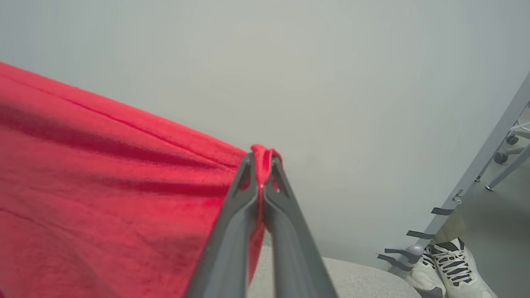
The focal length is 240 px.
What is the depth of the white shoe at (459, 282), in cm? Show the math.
Real span ≈ 9.9 cm
Edges: (446, 290), (477, 272)
Apparent span = √((477 - 446)² + (290 - 272)²) = 36 px
Depth = focal length × real span / apparent span = 240 × 9.9 / 36 = 66.0 cm
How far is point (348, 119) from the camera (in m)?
0.479
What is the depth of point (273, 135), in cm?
53.7
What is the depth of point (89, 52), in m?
0.534
